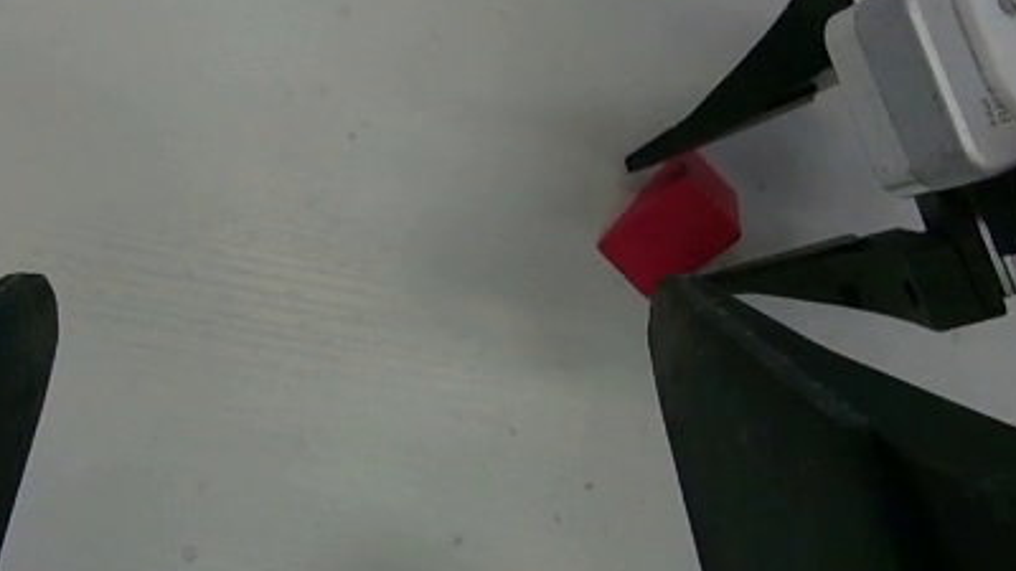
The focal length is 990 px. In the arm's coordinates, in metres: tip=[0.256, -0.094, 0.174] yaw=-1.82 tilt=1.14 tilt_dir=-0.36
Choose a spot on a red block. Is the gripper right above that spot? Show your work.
Red block: pixel (676, 224)
Going straight down, the gripper lands at: (226, 409)
Offset right in the picture ≈ 0.149 m
Offset up in the picture ≈ 0.065 m
Picture right, in the arm's axes = (cos(yaw), sin(yaw)) = (cos(-1.82), sin(-1.82)) = (-0.247, -0.969)
Picture up, in the arm's axes = (-sin(yaw), cos(yaw)) = (0.969, -0.247)
Move = offset right × picture right + offset up × picture up = 0.149 × (-0.247, -0.969) + 0.065 × (0.969, -0.247) = (0.026, -0.160) m
Target = tip + move = (0.256, -0.094) + (0.026, -0.160) = (0.282, -0.254) m
Length of the move = √(0.026² + (-0.160)²) = 0.162 m
Lined up (within 0.02 m)? 0.162 ≥ 0.02, so no
